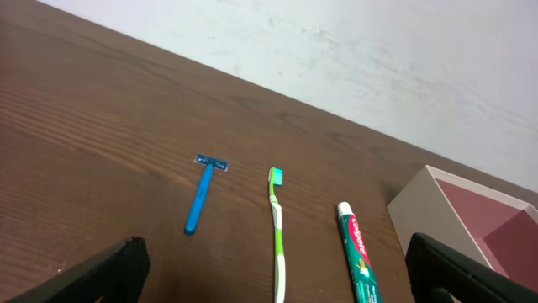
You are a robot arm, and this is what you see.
Euclidean distance to the toothbrush at (275,172) from fingertips = 28.1 cm.
Euclidean distance to the blue razor at (212,162) from fingertips = 27.4 cm.
Euclidean distance to the green toothpaste tube at (361,273) from fingertips = 24.0 cm.
